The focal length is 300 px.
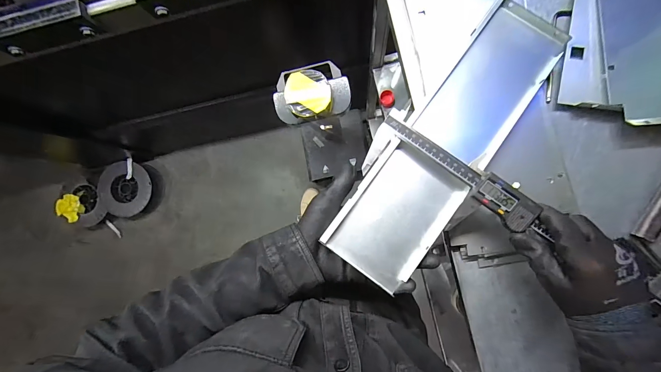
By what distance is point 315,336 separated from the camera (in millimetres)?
311

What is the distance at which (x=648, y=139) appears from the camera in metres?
0.397

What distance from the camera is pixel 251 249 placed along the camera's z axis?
36.6 centimetres

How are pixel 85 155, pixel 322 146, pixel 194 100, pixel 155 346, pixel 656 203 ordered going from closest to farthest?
pixel 155 346 < pixel 656 203 < pixel 322 146 < pixel 194 100 < pixel 85 155

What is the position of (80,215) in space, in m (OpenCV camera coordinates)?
(-1.269, 0.147, 1.505)

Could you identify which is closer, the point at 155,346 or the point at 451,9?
the point at 155,346

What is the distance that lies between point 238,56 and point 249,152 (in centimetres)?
51.9

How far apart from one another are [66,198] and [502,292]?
6.318 feet

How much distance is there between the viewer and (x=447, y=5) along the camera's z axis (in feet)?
1.354

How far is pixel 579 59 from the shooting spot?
0.395 metres

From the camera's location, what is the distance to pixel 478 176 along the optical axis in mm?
349

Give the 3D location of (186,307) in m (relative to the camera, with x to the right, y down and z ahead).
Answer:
(-0.156, 0.131, 0.321)

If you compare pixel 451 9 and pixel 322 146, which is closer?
pixel 451 9

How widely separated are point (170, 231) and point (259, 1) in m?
1.278

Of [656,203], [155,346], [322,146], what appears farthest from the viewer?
[322,146]

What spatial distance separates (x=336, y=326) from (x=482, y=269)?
0.233 meters

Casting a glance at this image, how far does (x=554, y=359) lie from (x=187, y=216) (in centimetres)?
157.5

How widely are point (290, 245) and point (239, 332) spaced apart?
4.24 inches

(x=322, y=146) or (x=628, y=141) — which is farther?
(x=322, y=146)

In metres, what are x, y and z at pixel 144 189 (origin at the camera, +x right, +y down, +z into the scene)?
(-0.922, 0.017, 1.467)

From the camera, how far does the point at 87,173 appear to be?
167.1 cm

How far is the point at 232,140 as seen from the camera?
1.435 meters

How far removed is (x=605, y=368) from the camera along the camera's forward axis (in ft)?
0.926
